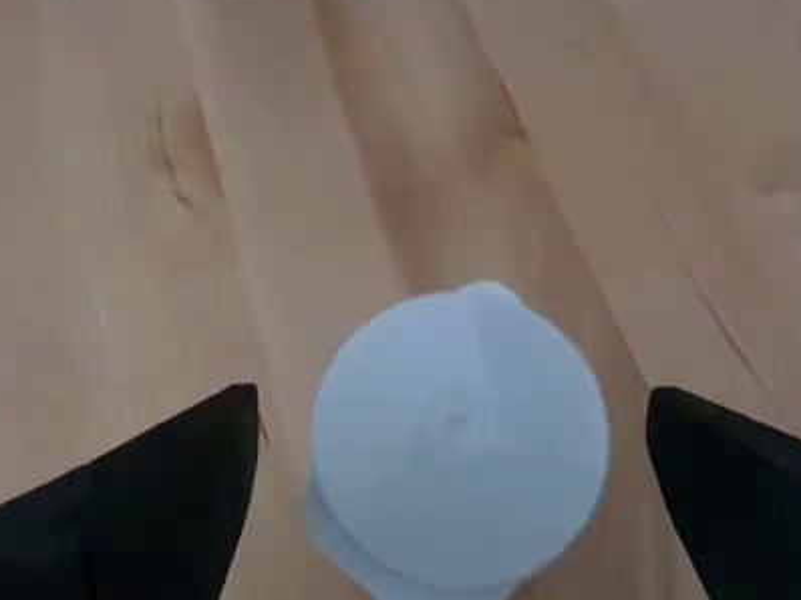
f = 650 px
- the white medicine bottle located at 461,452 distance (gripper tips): 2.7 cm
